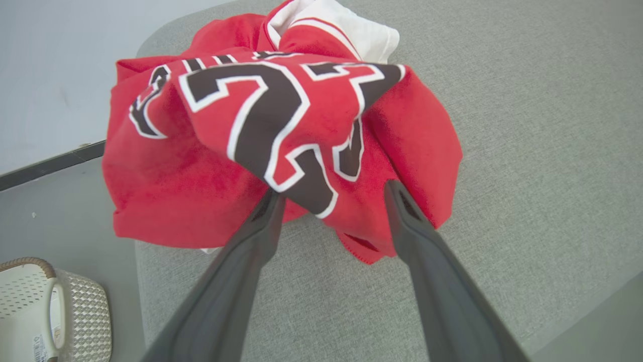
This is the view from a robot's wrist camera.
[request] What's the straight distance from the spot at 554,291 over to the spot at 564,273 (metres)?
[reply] approx 0.015 m
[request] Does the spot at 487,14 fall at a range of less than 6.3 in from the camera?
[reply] Nope
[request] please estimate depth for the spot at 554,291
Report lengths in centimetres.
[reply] I'd estimate 16.3 cm.
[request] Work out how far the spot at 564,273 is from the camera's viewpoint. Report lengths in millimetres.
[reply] Around 166 mm.
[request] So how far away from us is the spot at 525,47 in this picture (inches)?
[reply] Somewhere near 10.2 in.
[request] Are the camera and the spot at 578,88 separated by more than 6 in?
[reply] Yep
